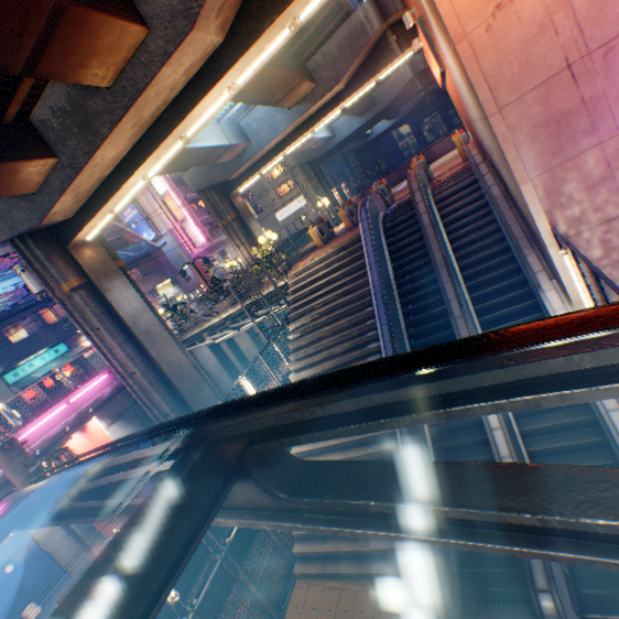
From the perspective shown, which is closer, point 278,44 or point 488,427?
point 488,427

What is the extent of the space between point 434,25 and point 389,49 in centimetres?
1418

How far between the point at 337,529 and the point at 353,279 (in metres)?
11.2

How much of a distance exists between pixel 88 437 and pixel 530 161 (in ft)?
58.7

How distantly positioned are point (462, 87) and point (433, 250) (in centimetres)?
409

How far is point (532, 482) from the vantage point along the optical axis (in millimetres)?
1644

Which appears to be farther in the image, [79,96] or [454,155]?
[454,155]

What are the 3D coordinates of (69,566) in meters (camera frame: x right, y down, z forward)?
(-9.18, 9.85, 13.09)

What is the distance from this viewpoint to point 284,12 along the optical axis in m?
9.03

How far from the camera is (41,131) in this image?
11196 millimetres

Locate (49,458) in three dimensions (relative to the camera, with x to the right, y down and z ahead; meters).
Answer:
(-7.81, 4.48, 10.26)

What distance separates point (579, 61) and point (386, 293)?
6412 millimetres

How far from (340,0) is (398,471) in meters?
21.5

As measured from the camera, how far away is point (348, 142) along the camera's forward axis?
43.1m

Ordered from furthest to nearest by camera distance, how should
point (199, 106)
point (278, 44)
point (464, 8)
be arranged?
point (199, 106)
point (278, 44)
point (464, 8)

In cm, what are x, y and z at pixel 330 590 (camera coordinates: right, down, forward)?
(52, 694, 863)

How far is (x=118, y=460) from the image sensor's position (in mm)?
2492

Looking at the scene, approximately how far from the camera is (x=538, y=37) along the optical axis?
6.48 metres

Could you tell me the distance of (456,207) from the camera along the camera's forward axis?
11809 millimetres

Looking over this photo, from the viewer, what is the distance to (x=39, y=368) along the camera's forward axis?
24.0 m

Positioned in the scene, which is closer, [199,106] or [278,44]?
[278,44]

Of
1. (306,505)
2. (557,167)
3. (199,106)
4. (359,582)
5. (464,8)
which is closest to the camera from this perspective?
(306,505)

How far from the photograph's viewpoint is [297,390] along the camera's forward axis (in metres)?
1.88
